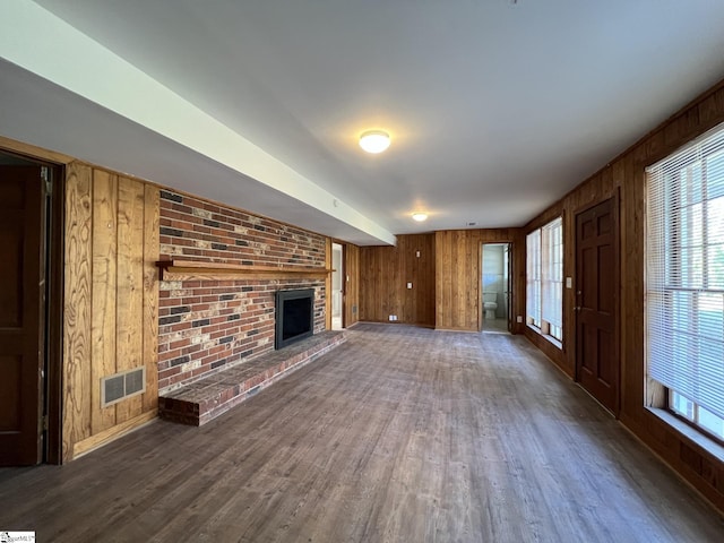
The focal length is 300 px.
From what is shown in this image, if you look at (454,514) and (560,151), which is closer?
(454,514)

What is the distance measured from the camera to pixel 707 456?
1762mm

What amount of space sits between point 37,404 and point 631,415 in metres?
4.44

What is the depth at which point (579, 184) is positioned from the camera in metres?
3.52

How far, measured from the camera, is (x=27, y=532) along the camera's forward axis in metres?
1.51

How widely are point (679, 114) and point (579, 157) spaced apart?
2.42 ft

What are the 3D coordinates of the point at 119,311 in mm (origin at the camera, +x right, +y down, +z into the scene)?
(-1919, 318, 2404)

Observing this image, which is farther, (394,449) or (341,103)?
(394,449)

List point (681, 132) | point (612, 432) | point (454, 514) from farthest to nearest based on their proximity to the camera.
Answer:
point (612, 432) > point (681, 132) > point (454, 514)

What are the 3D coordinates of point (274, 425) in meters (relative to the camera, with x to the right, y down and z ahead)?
(-0.75, 1.31, 2.59)

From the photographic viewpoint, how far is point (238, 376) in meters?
3.23

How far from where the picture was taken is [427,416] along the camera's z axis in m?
2.78

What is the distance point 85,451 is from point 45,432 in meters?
0.28

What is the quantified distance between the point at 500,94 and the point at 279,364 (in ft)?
11.2

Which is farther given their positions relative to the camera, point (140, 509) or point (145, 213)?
point (145, 213)

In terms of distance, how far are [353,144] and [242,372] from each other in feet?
8.61

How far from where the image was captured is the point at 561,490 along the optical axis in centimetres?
182

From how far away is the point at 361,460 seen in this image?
6.91 feet

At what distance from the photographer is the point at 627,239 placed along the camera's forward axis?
2.62 meters

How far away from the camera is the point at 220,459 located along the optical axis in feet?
6.91

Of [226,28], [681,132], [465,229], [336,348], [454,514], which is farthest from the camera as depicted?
[465,229]

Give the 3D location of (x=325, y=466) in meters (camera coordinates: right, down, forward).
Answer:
(-0.25, 1.31, 2.04)

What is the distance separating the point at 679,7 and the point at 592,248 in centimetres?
254
